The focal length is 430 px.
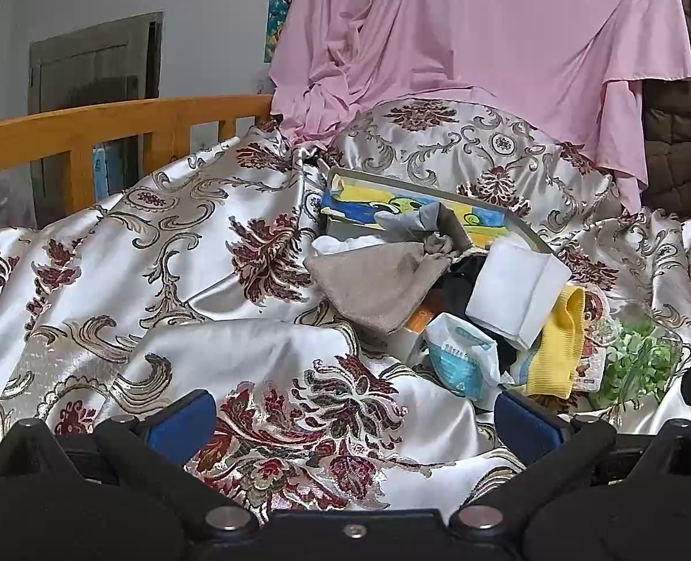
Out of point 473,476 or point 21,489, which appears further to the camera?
point 473,476

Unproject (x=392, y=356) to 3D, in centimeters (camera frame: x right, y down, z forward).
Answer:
(3.7, 5.9, 33.3)

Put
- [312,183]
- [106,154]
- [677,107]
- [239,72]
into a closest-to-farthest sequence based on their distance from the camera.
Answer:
[312,183], [677,107], [239,72], [106,154]

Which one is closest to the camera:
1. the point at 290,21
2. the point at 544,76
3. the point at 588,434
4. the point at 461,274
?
the point at 588,434

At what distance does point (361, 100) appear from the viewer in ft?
3.758

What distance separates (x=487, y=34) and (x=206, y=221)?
3.454ft

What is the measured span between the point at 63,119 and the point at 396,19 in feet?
3.343

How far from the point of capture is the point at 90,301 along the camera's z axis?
0.977 feet

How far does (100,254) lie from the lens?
34.1 centimetres

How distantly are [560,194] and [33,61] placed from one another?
2.294m

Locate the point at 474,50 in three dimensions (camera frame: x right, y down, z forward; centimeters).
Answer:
(36.2, -65.6, 106.4)

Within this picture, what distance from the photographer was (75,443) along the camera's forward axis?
82mm

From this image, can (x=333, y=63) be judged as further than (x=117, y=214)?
Yes

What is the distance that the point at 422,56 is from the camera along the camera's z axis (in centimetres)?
113.9

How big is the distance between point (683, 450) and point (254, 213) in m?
0.479

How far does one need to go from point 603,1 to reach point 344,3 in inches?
31.31

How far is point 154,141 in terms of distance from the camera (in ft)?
2.051

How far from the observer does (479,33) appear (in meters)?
1.051

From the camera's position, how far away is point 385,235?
421mm

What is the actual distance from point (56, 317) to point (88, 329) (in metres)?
0.030

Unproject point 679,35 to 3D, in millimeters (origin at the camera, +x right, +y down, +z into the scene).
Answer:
(759, -573, 643)

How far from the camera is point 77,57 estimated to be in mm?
1438

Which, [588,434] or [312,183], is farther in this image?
[312,183]
